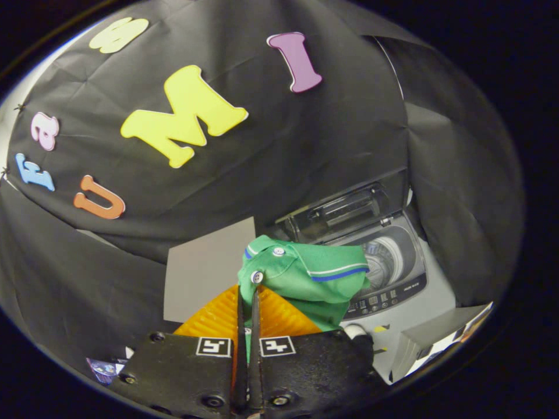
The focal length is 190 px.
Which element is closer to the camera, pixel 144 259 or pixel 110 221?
pixel 110 221

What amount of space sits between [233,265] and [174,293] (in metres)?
0.25

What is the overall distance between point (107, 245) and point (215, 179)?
2.857 ft

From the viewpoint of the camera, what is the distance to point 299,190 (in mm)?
898

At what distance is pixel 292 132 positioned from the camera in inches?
24.55

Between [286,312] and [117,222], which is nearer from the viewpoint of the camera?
[286,312]

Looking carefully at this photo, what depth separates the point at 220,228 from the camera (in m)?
0.98

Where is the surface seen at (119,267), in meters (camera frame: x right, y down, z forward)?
(-0.954, 0.417, 0.768)

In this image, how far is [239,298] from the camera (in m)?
0.12

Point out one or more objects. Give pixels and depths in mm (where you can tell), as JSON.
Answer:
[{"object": "round metal drum", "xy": [386, 262], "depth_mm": 526}, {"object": "grey top-loading washing machine", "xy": [410, 308]}, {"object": "flat grey panel", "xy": [207, 273], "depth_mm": 457}, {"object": "control panel", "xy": [384, 300]}, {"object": "green polo shirt", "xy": [314, 276], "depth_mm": 144}]

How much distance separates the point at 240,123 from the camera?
53.4 cm

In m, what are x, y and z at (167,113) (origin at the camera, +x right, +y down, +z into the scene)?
(-0.318, -0.336, 0.413)

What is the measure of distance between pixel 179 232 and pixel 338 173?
0.89 metres

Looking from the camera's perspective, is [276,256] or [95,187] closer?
[276,256]

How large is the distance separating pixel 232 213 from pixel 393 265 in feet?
2.48

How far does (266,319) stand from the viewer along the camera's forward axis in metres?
0.09

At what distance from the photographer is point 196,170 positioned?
636mm

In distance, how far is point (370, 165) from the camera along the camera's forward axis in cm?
80.6
